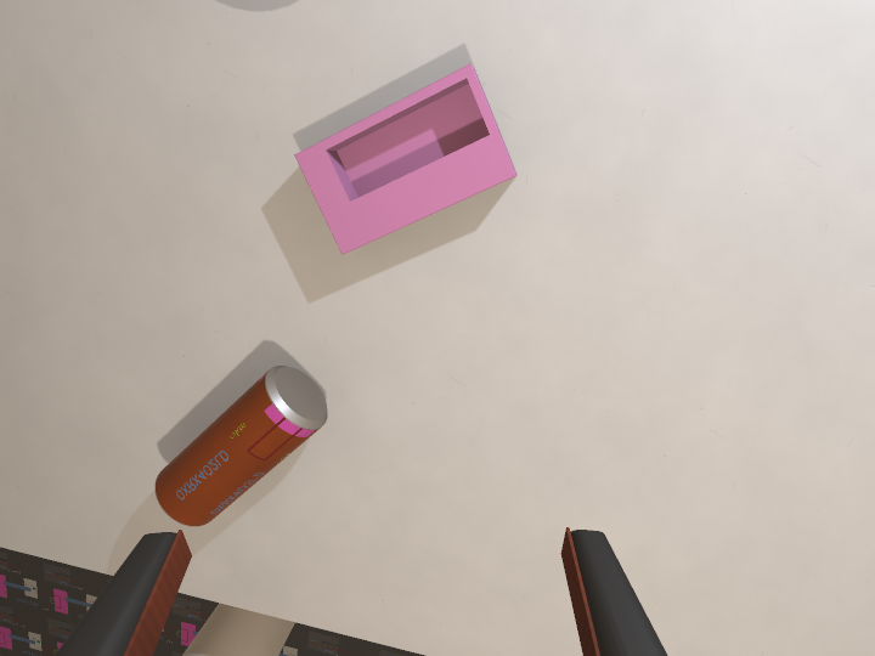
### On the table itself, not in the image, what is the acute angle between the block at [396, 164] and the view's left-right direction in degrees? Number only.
24

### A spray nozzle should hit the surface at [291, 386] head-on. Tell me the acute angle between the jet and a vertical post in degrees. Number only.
90

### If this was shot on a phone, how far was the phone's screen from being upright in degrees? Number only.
72

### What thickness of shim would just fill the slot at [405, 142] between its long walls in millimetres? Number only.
33

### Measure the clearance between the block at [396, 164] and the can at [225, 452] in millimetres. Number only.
92

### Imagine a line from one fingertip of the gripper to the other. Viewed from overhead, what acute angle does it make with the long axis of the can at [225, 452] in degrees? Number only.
43

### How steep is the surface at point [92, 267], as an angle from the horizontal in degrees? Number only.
0

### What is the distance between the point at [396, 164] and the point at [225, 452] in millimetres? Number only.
220

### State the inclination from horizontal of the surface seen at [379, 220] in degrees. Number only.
0

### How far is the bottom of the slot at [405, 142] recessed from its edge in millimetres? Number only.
20

